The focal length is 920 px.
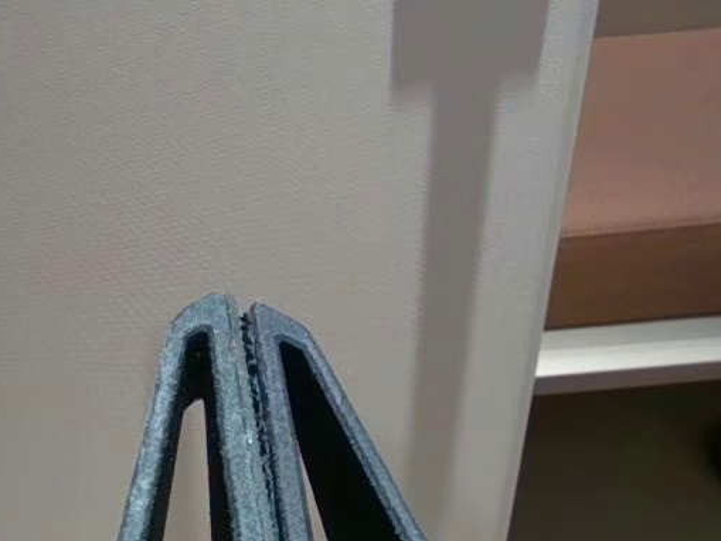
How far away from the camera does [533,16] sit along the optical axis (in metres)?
0.492

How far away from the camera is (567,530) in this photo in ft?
3.568

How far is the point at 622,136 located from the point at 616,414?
493 mm

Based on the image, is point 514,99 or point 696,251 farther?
point 696,251

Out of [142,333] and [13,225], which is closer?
[13,225]

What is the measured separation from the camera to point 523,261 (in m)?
0.563

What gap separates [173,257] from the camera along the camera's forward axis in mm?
499

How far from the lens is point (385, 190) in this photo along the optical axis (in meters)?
0.517

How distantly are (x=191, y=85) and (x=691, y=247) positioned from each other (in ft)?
1.520

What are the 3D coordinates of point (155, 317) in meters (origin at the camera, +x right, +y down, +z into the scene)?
(-0.117, 0.027, 0.514)

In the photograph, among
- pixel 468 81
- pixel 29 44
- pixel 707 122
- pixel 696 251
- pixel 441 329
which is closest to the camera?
pixel 29 44

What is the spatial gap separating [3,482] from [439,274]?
0.295 meters

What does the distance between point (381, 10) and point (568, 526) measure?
2.567 feet

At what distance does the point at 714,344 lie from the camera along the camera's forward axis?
0.785 metres

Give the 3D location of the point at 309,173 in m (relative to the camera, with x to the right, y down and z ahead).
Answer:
(-0.029, -0.050, 0.499)

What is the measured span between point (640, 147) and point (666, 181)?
7.0cm

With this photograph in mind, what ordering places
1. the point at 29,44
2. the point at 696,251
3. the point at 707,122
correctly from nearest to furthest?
the point at 29,44 → the point at 696,251 → the point at 707,122

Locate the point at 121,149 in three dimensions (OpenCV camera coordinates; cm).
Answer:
(-12.2, -6.2, 46.2)

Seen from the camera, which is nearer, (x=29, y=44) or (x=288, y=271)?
(x=29, y=44)

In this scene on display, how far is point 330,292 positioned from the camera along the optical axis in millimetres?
539

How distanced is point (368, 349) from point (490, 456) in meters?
0.132

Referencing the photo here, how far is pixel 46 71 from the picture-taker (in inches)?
17.05

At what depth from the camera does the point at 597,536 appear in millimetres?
1084
